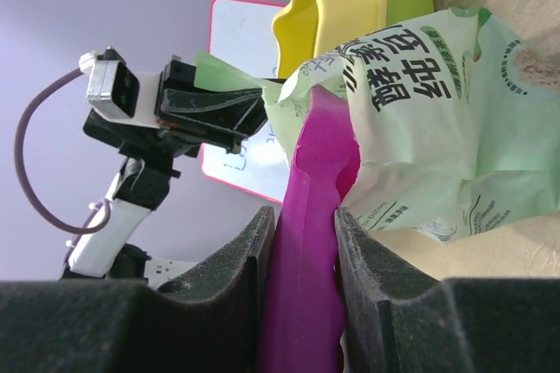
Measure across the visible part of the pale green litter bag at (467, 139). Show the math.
Physical size ≈ 15.6 cm
Opposite edges: (429, 14), (495, 227)
Size in pixels = √((495 - 429)² + (227 - 14)²) = 223 px
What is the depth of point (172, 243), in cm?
98.0
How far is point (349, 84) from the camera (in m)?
0.195
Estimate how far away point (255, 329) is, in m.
0.083
